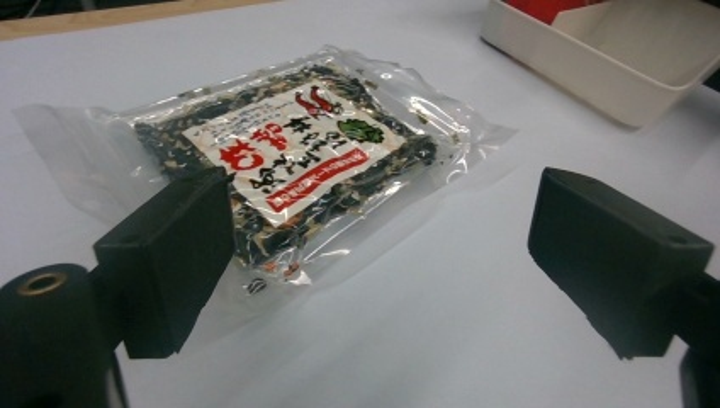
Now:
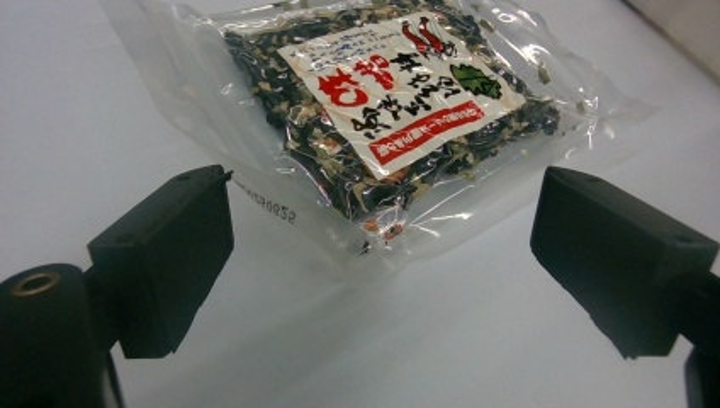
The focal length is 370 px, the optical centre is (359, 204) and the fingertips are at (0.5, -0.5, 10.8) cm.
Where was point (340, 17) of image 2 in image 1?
[239, 97]
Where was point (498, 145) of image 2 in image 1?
[383, 180]
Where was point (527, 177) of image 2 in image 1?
[411, 204]
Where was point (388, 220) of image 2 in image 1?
[286, 259]
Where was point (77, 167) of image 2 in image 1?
out of view
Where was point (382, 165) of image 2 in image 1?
[279, 214]
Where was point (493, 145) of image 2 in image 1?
[378, 181]
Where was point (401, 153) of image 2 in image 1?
[295, 201]
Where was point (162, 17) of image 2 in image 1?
[74, 120]
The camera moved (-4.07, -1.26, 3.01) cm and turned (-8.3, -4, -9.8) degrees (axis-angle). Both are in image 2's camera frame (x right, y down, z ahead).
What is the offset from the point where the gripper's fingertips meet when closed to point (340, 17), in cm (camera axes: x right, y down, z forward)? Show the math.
Same point in image 1: (239, 97)
Lens distortion: small
With the camera's turn undone = (239, 97) rotated by (8.3, 4, 9.8) degrees = (286, 21)
Disparity in x = 286 - 340 = -54 px
Pixels from centre = 286 - 359 = -73 px
Depth = (focal length · move right - pixels from centre · move ahead) / disparity = (370 · (-4.07) - (-73) · 3.01) / (-54) = (-1505.9 - (-219.73)) / (-54) = -1286.17 / (-54) = 23.8 cm
Right of the camera = (x - centre x) · depth / focal length = (340 - 359) · 23.8 / 370 = -1.2 cm
Down from the camera = (y - centre y) · depth / focal length = (17 - 204) · 23.8 / 370 = -12.0 cm
Offset = (right, down, depth) - fingertips = (-1.2, -12.0, 23.8) - (0.5, -0.5, 10.8) = (-1.7, -11.5, 13.0) cm
Is that point where the fingertips would close? no
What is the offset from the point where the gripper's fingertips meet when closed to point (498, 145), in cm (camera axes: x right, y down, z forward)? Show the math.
Same point in image 1: (383, 180)
Lens distortion: small
With the camera's turn undone = (383, 180) rotated by (8.3, 4, 9.8) degrees = (418, 132)
Disparity in x = 418 - 498 = -80 px
Pixels from centre = 418 - 359 = 59 px
Depth = (focal length · move right - pixels from centre · move ahead) / disparity = (370 · (-4.07) - 59 · 3.01) / (-80) = (-1505.9 - 177.59) / (-80) = -1683.49 / (-80) = 21.0 cm
Right of the camera = (x - centre x) · depth / focal length = (498 - 359) · 21.0 / 370 = 7.9 cm
Down from the camera = (y - centre y) · depth / focal length = (145 - 204) · 21.0 / 370 = -3.3 cm
Offset = (right, down, depth) - fingertips = (7.9, -3.3, 21.0) - (0.5, -0.5, 10.8) = (7.4, -2.8, 10.2) cm
Is that point where the fingertips would close? no
